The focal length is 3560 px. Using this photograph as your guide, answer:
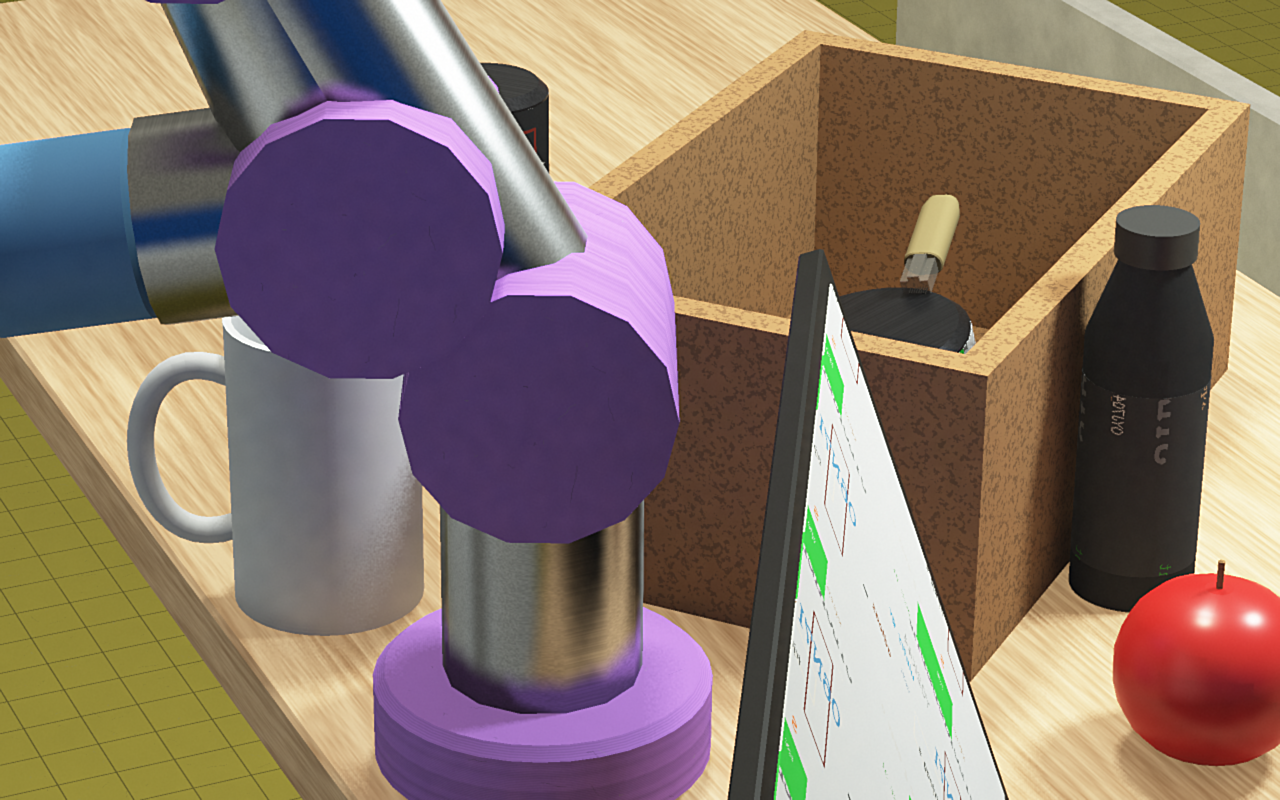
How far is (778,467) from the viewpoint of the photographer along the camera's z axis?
0.958 meters

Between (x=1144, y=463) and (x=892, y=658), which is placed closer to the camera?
(x=892, y=658)

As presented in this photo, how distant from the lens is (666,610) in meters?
1.315

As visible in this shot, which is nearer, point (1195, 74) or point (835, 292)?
point (835, 292)

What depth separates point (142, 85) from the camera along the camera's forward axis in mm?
1818

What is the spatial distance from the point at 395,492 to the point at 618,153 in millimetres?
484

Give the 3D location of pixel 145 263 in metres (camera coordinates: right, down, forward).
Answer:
(-0.154, -0.042, 1.105)

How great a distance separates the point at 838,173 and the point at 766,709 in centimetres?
73.0

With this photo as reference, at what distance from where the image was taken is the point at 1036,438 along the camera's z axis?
128.3 centimetres

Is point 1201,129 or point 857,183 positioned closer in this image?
point 1201,129

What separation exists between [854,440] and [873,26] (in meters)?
3.114

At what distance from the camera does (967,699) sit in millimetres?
1135

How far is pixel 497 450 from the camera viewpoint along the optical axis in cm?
111.9

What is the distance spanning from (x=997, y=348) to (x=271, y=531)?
269 mm

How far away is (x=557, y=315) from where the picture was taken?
110.0 centimetres

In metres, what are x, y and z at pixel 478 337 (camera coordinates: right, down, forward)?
(-0.050, -0.019, 1.102)

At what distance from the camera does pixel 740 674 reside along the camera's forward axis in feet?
4.173

